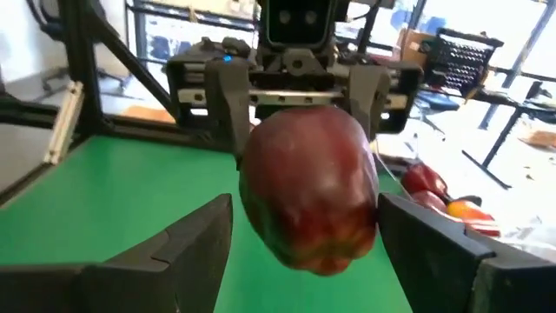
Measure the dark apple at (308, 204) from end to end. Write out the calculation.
Actual size ≈ 6.9 cm
Edges: (308, 108), (308, 270)
Apparent size = 270 - 108 = 162 px
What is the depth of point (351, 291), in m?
0.358
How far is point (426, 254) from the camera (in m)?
0.075
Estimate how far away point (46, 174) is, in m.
0.445
